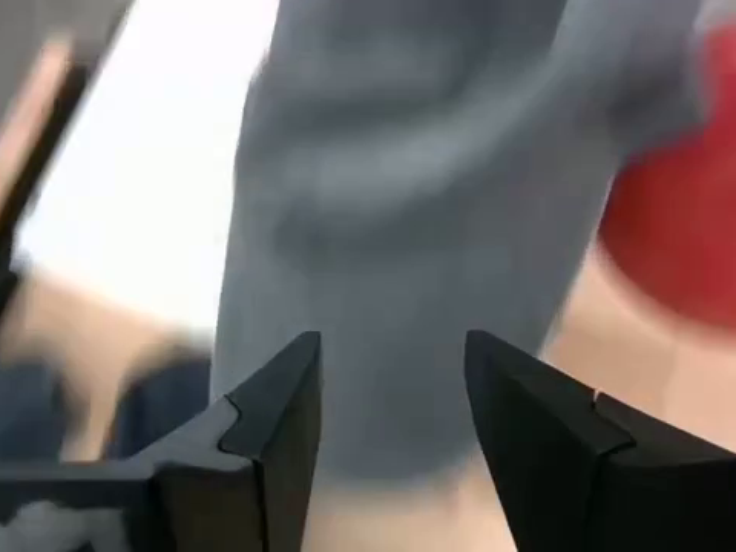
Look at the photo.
**Question:** Estimate the distance that separates the spot at pixel (x=657, y=396) and the spot at pixel (x=235, y=476).
A. 31cm
B. 18cm
C. 55cm
D. 96cm
**Answer:** A

**Question:** Please estimate how far the spot at pixel (x=218, y=95) lies from the spot at pixel (x=644, y=446).
A. 29cm
B. 54cm
**Answer:** A

**Question:** What's farther from the viewpoint: the spot at pixel (x=657, y=396) or the spot at pixel (x=114, y=364)?
A. the spot at pixel (x=657, y=396)
B. the spot at pixel (x=114, y=364)
**Answer:** B

**Question:** What's the distance from my viewpoint to the spot at pixel (x=218, y=95)?
A. 29cm
B. 48cm
**Answer:** A

**Question:** i need the depth for the spot at pixel (x=235, y=476)
A. 12cm
B. 5cm
C. 8cm
**Answer:** B

**Question:** Of the two, the spot at pixel (x=726, y=144) and the spot at pixel (x=529, y=382), which one is farther back?
A. the spot at pixel (x=726, y=144)
B. the spot at pixel (x=529, y=382)
**Answer:** A

**Question:** What distance is there between the spot at pixel (x=114, y=364) and the spot at pixel (x=529, y=382)?
A. 47cm
B. 182cm
C. 74cm
D. 116cm
**Answer:** A

